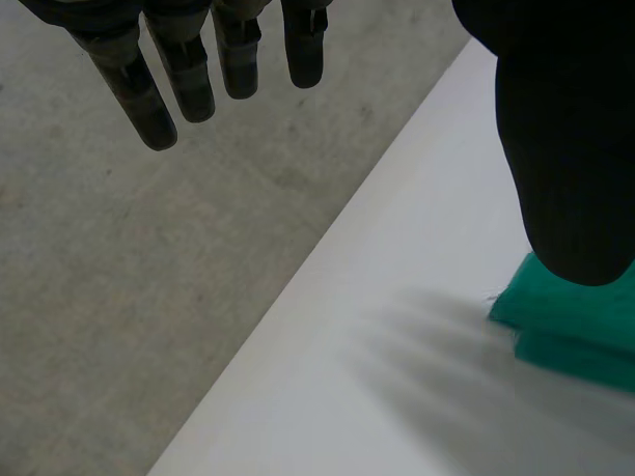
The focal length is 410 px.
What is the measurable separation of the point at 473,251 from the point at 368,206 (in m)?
0.29

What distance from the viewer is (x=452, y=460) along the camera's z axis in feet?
0.69

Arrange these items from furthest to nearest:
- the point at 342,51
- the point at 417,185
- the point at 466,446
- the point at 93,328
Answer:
the point at 342,51 > the point at 93,328 > the point at 417,185 > the point at 466,446

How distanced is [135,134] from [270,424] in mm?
454

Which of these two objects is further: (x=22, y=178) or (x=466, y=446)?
(x=22, y=178)

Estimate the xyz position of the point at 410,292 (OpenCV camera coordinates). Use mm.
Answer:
(79, 47, 348)

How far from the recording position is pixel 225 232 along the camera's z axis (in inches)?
25.43

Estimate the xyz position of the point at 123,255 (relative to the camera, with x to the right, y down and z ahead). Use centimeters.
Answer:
(-28.6, 2.6, 60.0)

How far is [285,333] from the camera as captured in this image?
1.726 feet

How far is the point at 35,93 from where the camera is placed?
1.835 ft

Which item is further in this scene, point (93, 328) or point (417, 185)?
point (93, 328)

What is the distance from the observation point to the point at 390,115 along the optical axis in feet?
2.40

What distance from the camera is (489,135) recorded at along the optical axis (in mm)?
425

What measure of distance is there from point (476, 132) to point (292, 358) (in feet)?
1.08

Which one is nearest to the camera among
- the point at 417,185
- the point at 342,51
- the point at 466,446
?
the point at 466,446

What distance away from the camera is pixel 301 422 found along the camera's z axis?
0.35 m

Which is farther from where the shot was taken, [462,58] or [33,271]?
[462,58]

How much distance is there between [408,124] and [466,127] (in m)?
0.24

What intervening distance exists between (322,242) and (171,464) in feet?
1.28

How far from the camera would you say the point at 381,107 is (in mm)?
725

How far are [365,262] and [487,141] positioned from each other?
18.1 cm

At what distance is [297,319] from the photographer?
52.5 cm

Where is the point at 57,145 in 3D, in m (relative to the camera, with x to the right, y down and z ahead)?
(-0.367, -0.130, 0.569)
